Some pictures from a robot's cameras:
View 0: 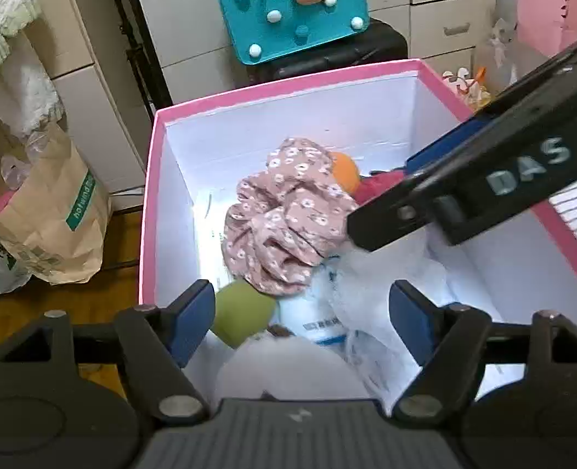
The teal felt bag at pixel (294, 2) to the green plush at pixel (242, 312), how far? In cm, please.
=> 67.6 centimeters
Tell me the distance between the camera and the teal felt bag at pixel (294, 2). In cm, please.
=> 70.3 centimeters
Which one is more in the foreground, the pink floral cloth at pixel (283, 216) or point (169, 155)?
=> the pink floral cloth at pixel (283, 216)
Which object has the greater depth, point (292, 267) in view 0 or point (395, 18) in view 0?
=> point (395, 18) in view 0
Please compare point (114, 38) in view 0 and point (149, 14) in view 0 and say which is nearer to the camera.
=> point (149, 14) in view 0
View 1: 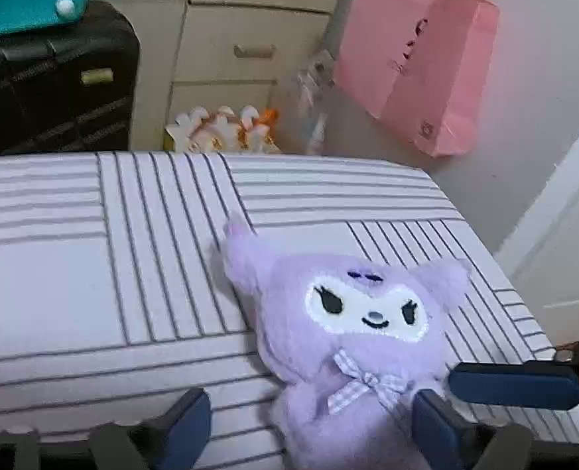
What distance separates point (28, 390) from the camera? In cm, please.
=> 14.9 centimeters
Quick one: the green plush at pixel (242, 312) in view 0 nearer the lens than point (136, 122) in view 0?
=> yep
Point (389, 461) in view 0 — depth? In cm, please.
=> 4.8 centimeters
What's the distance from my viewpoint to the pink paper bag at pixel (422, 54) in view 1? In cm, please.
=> 74.0 centimeters
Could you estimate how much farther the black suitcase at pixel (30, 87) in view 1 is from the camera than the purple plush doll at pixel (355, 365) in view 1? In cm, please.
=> 46.1 centimeters
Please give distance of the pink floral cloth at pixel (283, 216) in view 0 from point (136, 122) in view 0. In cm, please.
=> 108.8 centimeters
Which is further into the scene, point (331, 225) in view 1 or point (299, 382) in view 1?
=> point (331, 225) in view 1
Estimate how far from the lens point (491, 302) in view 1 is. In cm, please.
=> 25.9 centimeters
